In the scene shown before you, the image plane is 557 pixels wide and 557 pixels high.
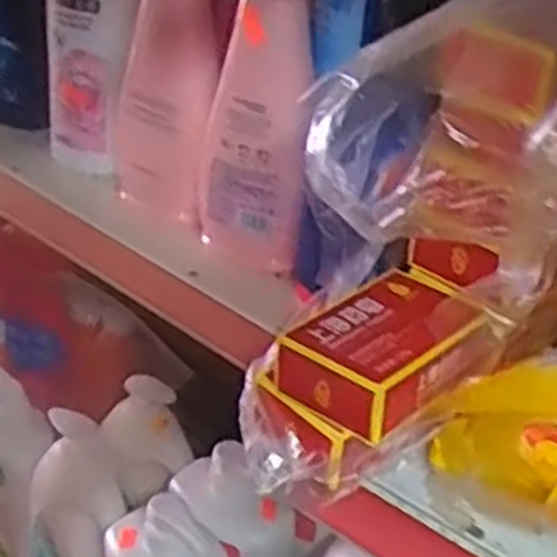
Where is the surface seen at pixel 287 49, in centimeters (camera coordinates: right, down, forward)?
(0.5, -13.6, 56.5)

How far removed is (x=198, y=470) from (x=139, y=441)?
0.248 feet

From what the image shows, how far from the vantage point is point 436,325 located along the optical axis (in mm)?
443

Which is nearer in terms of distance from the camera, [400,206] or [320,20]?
[400,206]

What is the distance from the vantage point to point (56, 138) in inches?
28.49

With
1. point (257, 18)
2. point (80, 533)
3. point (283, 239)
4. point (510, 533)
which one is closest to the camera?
point (510, 533)

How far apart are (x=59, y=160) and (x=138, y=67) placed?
0.480 feet

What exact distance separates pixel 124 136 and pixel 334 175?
0.269 meters

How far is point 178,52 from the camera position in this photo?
0.610 metres

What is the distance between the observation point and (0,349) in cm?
95.3

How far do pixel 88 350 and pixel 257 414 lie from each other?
1.630ft

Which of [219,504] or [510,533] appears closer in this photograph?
[510,533]

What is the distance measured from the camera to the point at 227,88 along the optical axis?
0.579 metres

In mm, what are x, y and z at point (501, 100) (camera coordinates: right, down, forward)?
(98, -78, 416)

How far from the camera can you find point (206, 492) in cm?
74.5

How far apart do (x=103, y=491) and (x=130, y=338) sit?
0.172 metres

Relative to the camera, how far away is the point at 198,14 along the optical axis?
0.616m

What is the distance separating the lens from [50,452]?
2.679 ft

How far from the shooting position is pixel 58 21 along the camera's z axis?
67.8cm

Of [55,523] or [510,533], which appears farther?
[55,523]

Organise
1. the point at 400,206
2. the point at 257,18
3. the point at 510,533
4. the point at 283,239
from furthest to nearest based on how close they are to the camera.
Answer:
1. the point at 283,239
2. the point at 257,18
3. the point at 510,533
4. the point at 400,206

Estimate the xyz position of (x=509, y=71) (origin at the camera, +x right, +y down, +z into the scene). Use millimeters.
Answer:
(101, -90, 414)
